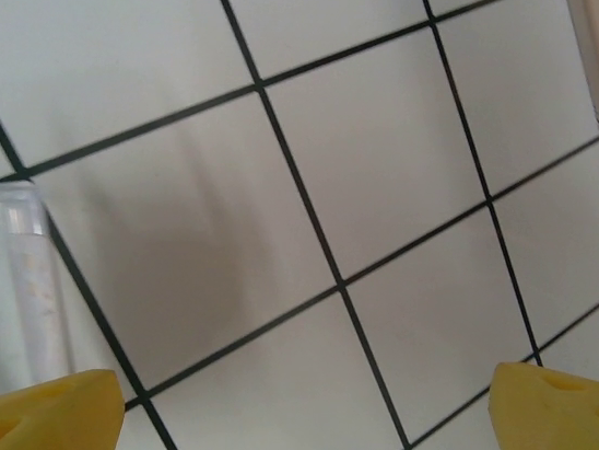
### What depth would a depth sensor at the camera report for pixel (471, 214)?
Somewhere near 23.6 cm.

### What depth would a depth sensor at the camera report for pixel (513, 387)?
Somewhere near 8.4 cm.

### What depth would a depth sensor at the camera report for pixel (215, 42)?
Somewhere near 18.1 cm.

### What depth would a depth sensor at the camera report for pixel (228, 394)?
Somewhere near 19.1 cm.

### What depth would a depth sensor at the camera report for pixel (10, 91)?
Somewhere near 15.5 cm.

